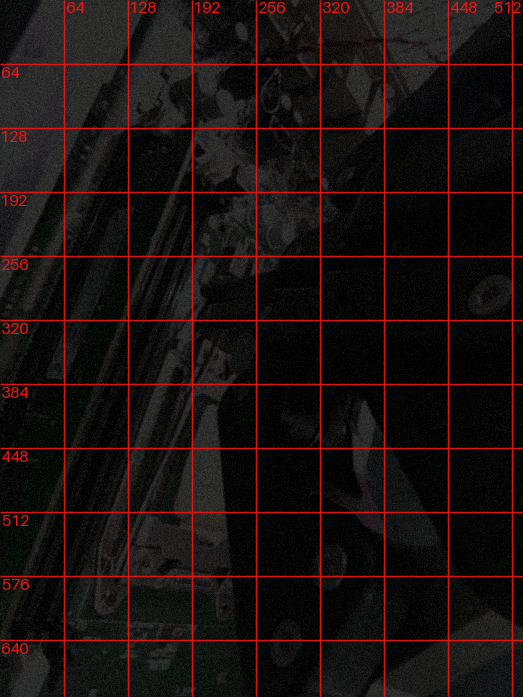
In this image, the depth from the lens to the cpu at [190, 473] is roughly 0.171 meters.
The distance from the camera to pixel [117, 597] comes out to 0.158 meters.
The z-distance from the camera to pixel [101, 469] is 0.149 meters.
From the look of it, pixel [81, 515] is 0.146 meters from the camera.
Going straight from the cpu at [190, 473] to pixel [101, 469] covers 0.032 meters.
